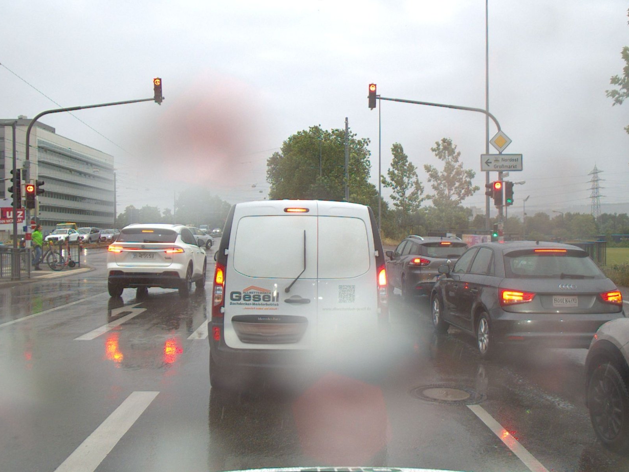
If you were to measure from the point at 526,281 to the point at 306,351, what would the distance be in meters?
3.04

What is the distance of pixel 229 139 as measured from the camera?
5763 millimetres

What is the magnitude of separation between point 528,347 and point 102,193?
10.00 m

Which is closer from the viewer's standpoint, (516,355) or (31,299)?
(516,355)

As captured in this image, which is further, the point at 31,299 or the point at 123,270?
the point at 31,299

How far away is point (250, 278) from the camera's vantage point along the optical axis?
5.74 meters

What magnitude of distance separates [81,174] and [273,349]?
31.5 ft

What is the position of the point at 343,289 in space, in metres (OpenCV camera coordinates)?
(0.26, 0.47, 5.78)

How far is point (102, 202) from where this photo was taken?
555 inches

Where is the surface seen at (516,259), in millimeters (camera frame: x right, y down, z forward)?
(2371, 256, 7429)

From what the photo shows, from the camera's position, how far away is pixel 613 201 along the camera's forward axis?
21991mm

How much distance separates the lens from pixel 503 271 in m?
7.57

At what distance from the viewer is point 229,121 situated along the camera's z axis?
565 centimetres

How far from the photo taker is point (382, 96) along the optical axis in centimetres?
2314

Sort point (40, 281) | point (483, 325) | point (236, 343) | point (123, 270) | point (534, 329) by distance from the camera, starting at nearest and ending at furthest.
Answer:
1. point (236, 343)
2. point (534, 329)
3. point (483, 325)
4. point (123, 270)
5. point (40, 281)

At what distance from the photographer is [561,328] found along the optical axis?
7233 mm

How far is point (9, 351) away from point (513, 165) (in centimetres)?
1903

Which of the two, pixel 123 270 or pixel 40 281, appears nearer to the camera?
pixel 123 270

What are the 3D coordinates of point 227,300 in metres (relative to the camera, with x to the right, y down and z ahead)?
(-0.79, 0.56, 5.76)

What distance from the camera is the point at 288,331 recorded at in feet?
18.7

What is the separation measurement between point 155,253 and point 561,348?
9453mm

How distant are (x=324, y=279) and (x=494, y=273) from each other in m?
2.71

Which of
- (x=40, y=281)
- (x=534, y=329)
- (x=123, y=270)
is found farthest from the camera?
(x=40, y=281)
